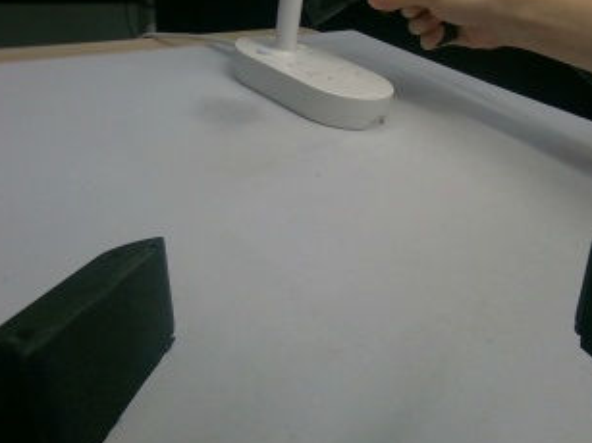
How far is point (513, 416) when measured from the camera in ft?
0.56

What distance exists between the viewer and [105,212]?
238 mm

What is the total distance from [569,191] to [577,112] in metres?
0.28

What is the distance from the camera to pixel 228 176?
284 mm

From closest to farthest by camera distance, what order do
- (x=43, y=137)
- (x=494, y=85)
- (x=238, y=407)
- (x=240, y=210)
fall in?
(x=238, y=407) < (x=240, y=210) < (x=43, y=137) < (x=494, y=85)

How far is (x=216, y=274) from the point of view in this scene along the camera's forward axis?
21.3cm

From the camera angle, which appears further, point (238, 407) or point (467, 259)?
point (467, 259)

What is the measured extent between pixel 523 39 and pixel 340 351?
1.121 feet

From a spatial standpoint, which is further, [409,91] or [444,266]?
[409,91]

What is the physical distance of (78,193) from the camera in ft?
0.81

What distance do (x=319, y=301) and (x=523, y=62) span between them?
543 millimetres

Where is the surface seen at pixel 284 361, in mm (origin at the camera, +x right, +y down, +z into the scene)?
(-5, 59, 178)

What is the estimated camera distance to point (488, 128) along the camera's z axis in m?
0.43

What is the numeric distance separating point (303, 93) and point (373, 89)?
65 millimetres

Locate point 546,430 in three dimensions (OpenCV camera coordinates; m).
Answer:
(0.106, 0.088, 0.165)

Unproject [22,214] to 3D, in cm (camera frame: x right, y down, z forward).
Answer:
(-14.0, -0.3, 22.8)

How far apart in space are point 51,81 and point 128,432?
1.015ft

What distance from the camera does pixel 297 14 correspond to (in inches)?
15.81

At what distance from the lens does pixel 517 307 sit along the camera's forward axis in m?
0.22

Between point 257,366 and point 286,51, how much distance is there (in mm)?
338

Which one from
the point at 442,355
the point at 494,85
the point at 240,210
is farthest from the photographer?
the point at 494,85

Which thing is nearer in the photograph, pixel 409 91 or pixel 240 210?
pixel 240 210

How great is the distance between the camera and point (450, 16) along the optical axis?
1.256ft
